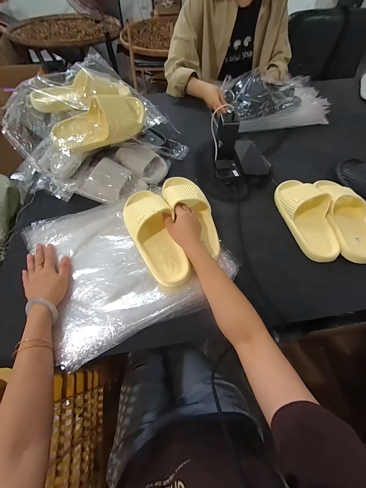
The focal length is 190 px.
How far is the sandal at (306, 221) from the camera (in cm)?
47.8
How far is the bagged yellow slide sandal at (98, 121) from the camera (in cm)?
51.0
